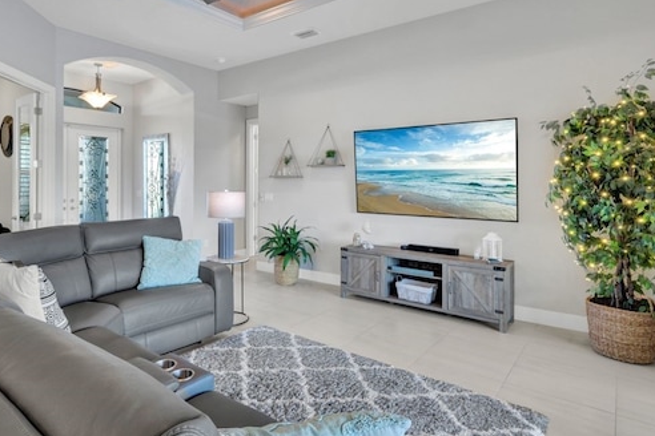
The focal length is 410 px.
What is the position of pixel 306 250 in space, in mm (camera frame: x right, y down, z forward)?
(-286, 418, 5358)

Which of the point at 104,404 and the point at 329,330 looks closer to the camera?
the point at 104,404

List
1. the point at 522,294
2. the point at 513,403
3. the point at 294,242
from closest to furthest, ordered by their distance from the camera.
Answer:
1. the point at 513,403
2. the point at 522,294
3. the point at 294,242

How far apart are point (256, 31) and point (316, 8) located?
36.6 inches

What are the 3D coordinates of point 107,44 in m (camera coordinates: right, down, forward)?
(-2.79, -2.20, 4.81)

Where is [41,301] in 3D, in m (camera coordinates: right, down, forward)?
(-1.42, 0.41, 1.94)

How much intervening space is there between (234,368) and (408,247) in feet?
7.55

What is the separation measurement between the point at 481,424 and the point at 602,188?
195 centimetres

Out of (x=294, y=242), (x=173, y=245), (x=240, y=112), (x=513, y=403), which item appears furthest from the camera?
(x=240, y=112)

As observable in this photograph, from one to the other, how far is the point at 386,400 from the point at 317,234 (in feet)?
9.92

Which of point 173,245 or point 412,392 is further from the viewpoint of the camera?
point 173,245

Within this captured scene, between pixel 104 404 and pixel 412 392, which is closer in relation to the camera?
pixel 104 404

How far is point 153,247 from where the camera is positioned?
324 centimetres

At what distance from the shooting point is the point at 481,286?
3781 millimetres

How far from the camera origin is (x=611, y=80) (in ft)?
11.4

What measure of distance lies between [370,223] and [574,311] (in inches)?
83.2

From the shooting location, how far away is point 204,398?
1.62 metres

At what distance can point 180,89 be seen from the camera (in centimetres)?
594

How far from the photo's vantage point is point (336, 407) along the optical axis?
2.43 metres

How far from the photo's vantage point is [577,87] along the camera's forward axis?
3618mm

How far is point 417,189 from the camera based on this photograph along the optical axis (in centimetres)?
447

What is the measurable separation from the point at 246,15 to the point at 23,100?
2784 millimetres

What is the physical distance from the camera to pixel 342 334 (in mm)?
3579
